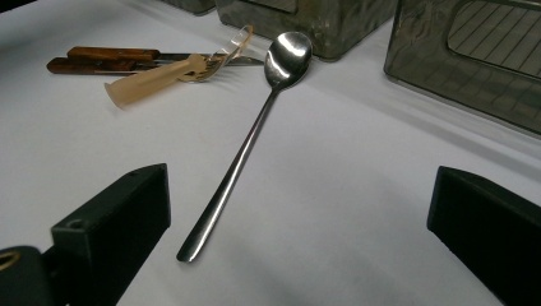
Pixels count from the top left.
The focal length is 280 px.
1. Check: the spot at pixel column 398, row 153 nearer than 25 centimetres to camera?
Yes.
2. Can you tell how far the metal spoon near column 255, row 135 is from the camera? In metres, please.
0.181 metres.
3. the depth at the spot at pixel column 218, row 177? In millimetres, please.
164 millimetres.
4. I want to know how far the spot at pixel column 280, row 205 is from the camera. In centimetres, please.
14.6 centimetres.
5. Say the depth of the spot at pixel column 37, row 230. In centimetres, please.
15.9 centimetres.
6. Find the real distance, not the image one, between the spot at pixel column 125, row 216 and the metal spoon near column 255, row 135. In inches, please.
4.6 inches.
